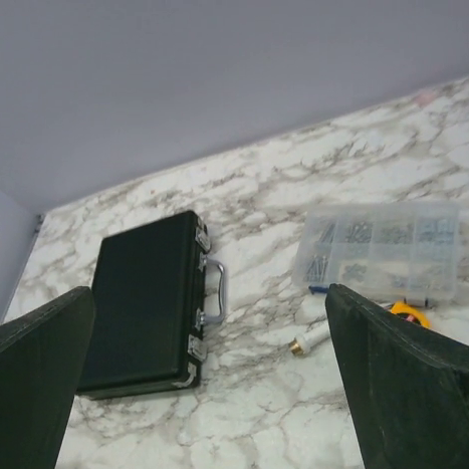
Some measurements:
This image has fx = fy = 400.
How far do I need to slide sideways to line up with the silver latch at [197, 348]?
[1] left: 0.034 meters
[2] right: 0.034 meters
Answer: 1
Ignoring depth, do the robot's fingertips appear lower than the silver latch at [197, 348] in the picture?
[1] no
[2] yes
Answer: 1
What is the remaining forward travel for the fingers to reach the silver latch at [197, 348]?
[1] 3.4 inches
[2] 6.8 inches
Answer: 2
